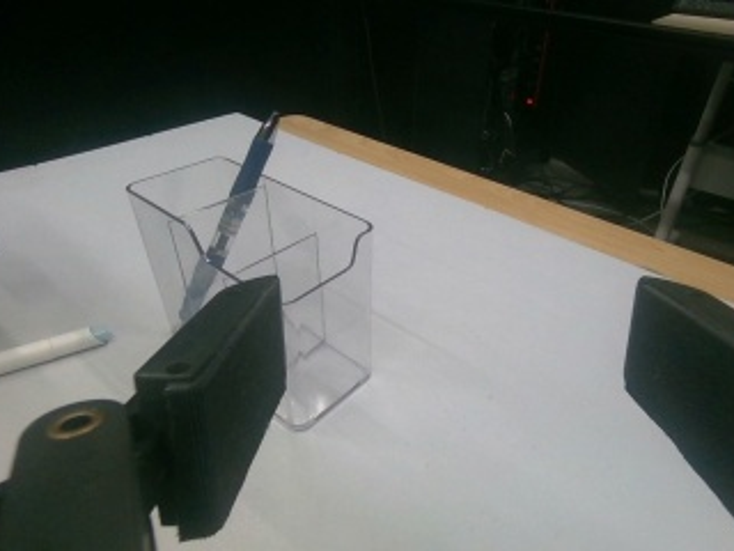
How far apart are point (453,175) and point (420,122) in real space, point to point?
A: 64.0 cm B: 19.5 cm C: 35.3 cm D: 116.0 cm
D: 116.0 cm
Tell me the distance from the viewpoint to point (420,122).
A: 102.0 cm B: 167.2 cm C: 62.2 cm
B: 167.2 cm
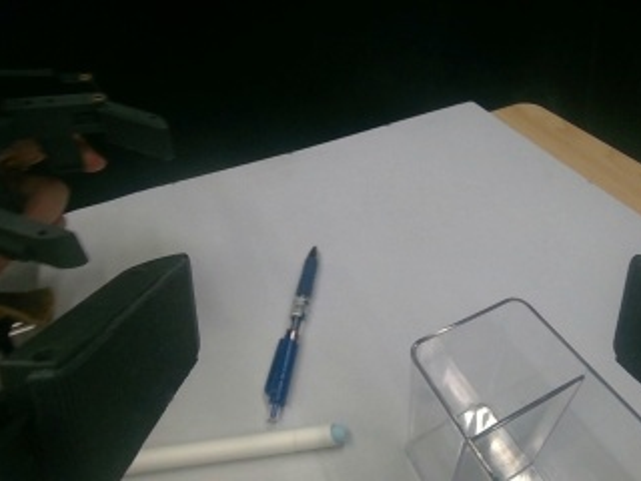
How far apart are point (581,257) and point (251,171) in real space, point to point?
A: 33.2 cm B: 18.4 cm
A: 33.2 cm
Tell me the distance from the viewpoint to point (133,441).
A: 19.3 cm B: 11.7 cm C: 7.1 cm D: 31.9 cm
C: 7.1 cm
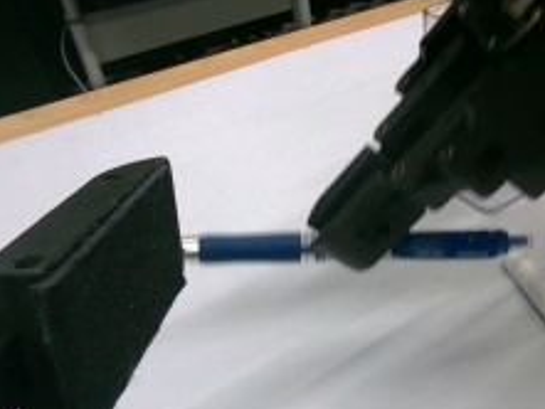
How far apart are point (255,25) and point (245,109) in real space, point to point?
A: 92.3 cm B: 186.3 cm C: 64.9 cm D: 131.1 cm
B: 186.3 cm
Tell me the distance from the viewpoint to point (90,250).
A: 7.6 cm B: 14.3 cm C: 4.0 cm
A: 7.6 cm
